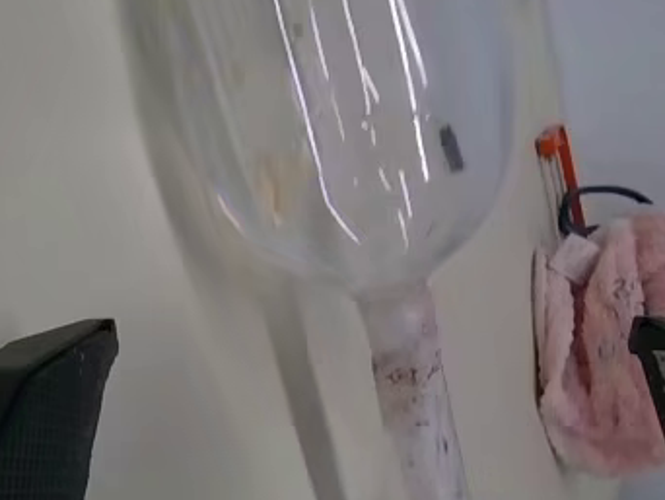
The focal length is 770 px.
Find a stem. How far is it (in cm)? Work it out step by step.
Position in the image: (413, 395)
Opposite edges: (394, 440), (453, 429)
Apparent size = sqrt((453 - 394)^2 + (440 - 429)^2) = 60 px
Real size: about 1.3 cm
Depth = focal length * real size / apparent size = 770 * 1.3 / 60 = 16.7 cm
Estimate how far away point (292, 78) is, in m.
0.139
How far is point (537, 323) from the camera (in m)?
0.436
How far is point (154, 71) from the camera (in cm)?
15.5
